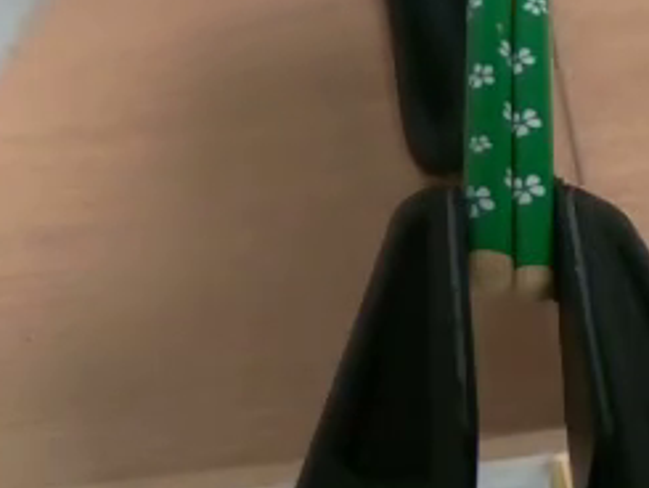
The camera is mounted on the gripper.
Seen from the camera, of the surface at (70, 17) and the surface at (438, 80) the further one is the surface at (70, 17).
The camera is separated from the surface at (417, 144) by 16 cm.
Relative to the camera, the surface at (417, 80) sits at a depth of 16 cm.
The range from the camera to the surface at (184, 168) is 17 cm.
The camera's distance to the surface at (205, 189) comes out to 17 cm.
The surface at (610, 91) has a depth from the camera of 16 cm.
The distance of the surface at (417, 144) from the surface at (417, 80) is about 1 cm.
